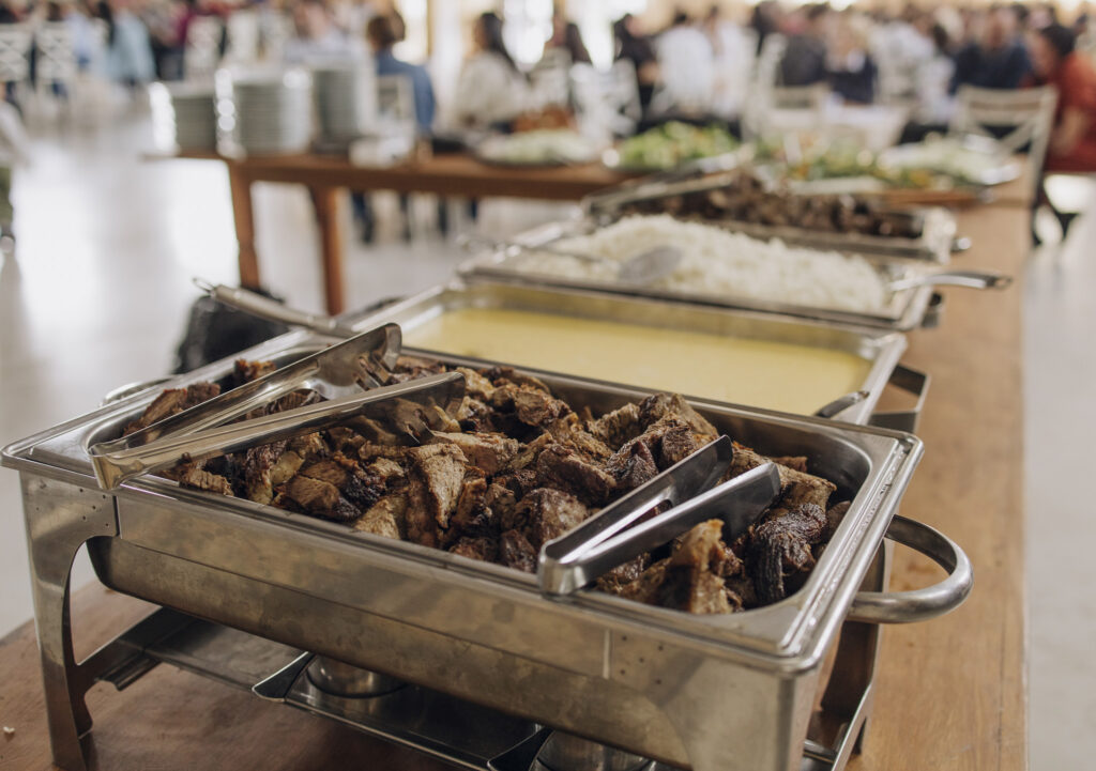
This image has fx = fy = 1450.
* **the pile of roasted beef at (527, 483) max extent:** 441 mm
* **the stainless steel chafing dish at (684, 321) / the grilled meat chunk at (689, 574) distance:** 704 mm
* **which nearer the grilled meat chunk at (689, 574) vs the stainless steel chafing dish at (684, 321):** The grilled meat chunk
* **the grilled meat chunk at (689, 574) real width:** 42 mm
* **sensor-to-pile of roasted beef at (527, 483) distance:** 916 mm
